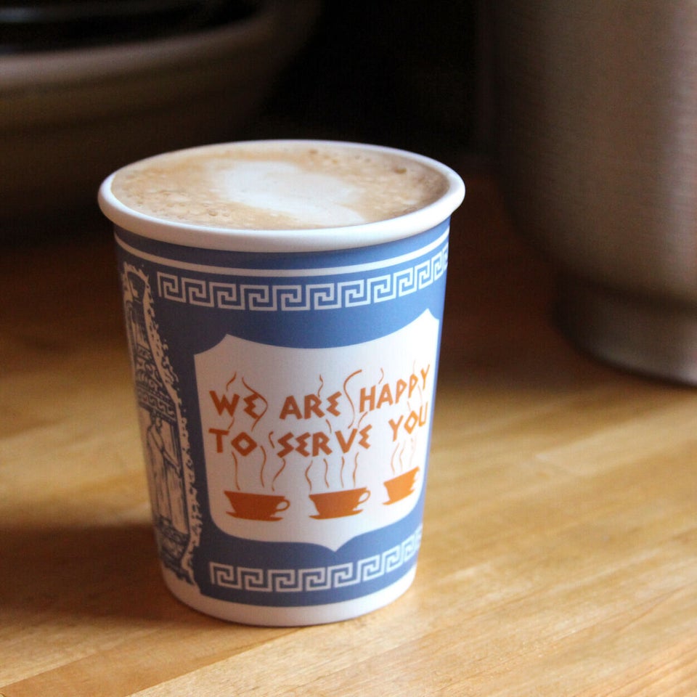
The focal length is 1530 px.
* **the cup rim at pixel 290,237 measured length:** 2.9 inches
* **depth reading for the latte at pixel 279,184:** 13.7 inches
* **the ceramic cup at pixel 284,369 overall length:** 4.2 inches
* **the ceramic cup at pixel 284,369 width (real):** 2.6 inches
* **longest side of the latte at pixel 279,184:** 3.0 inches
